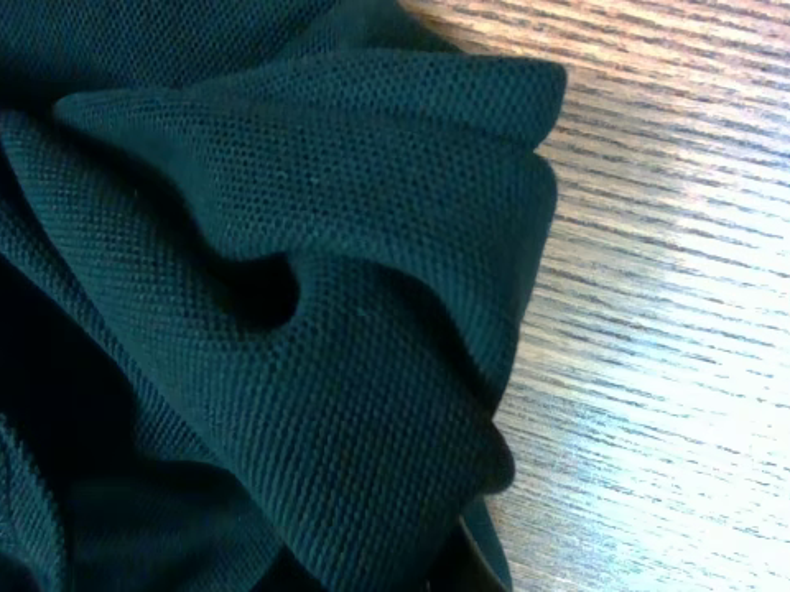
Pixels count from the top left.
the cloth at <213, 191> left/right of gripper: Left.
